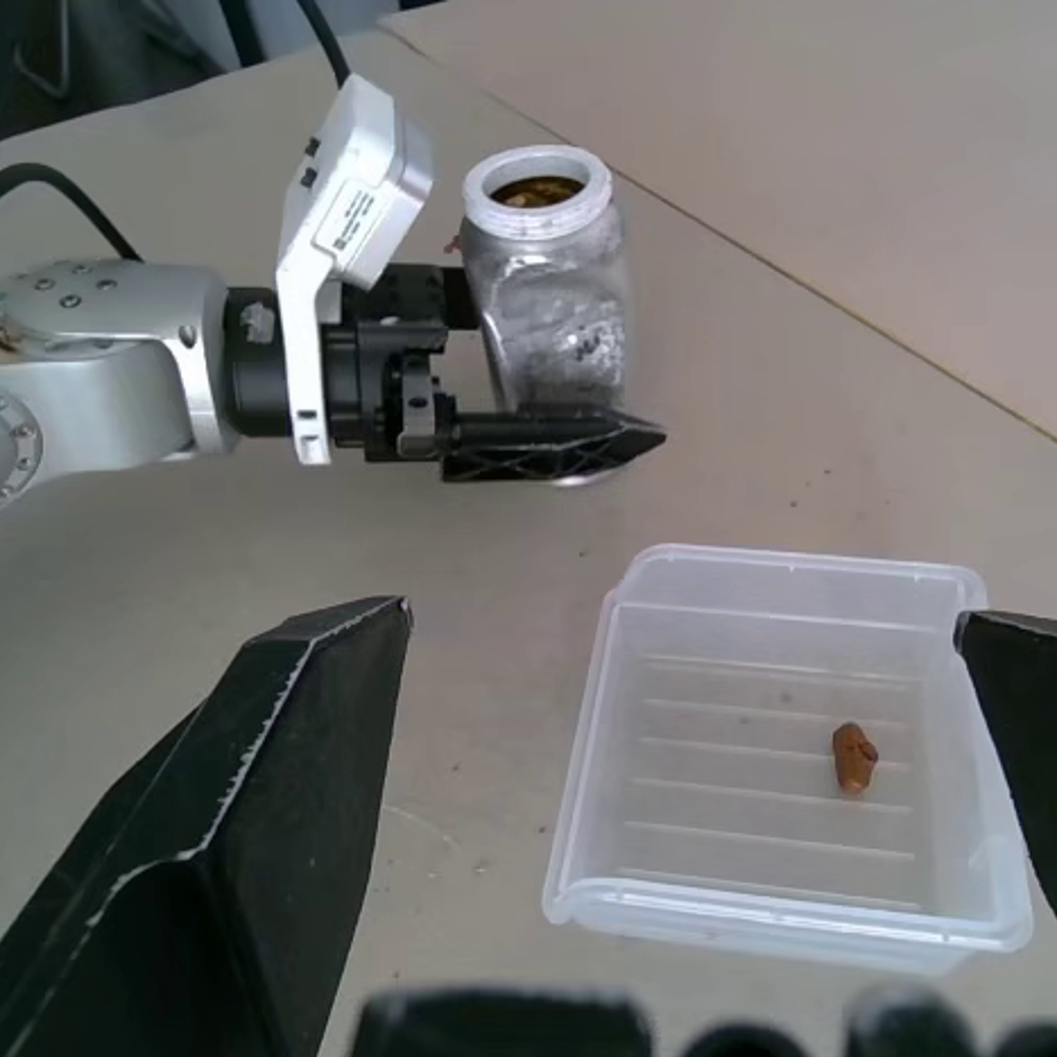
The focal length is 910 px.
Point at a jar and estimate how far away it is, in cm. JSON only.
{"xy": [542, 238], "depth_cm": 27.5}
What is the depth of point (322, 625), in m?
0.084
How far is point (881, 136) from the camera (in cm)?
49.8
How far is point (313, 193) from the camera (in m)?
0.249
